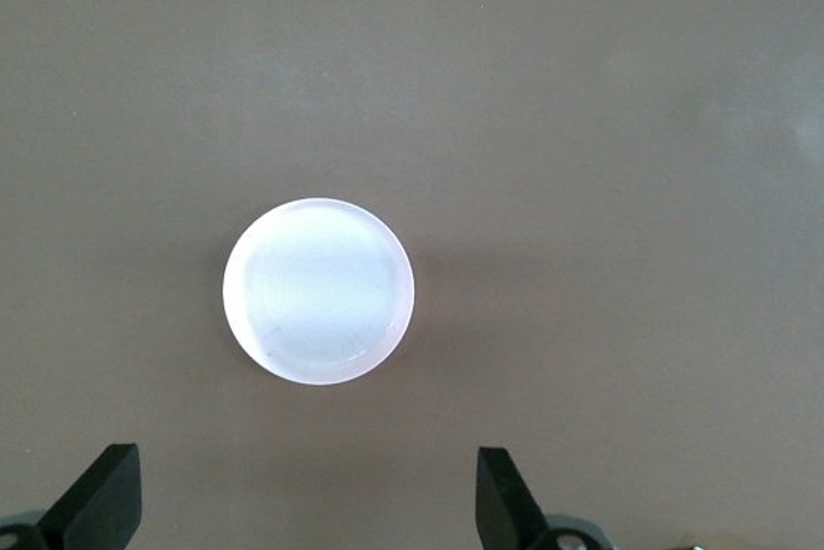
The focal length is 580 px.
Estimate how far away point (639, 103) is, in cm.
55.2
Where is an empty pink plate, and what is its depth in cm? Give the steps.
Position in the image: (318, 290)
Endpoints: (252, 224), (385, 358)
Apparent size = sqrt((385 - 252)^2 + (358 - 224)^2) = 189 px
Actual size: about 18.4 cm
Depth = focal length * actual size / apparent size = 580 * 18.4 / 189 = 56.5 cm
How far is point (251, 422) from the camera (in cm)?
59.0
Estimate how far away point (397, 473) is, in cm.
60.1
